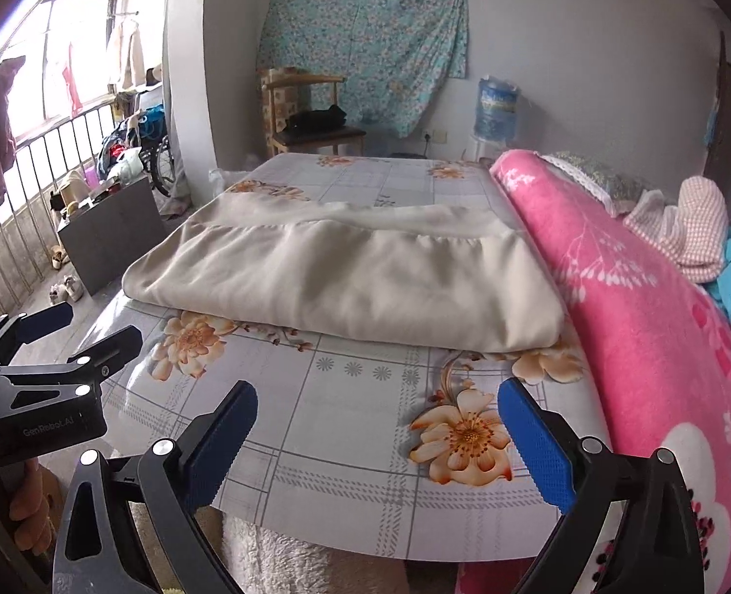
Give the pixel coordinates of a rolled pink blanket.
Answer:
(639, 297)

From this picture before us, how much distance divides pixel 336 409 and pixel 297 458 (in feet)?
0.16

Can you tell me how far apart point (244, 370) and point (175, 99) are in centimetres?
184.9

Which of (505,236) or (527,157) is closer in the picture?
(505,236)

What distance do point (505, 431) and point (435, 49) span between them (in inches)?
78.15

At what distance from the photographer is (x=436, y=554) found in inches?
5.32

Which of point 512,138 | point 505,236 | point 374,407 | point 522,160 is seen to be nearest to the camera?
point 374,407

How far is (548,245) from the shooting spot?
0.40 meters

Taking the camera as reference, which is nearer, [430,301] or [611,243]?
[430,301]

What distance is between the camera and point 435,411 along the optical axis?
0.22 m

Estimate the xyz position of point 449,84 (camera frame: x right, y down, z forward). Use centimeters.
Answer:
(50.4, -132.4, 146.7)

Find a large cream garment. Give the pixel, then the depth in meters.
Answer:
[351,283], 0.286 meters

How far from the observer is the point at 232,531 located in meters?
0.15

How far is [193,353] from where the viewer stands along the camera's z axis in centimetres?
25.9

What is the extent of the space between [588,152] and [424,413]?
7.316 feet

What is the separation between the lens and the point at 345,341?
273 millimetres

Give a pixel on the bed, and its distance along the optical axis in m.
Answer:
(346, 420), 0.215 m

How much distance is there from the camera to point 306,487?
17.5 cm

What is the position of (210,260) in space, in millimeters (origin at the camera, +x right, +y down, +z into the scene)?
(-186, -44, 324)

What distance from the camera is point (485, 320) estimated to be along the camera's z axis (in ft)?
0.81
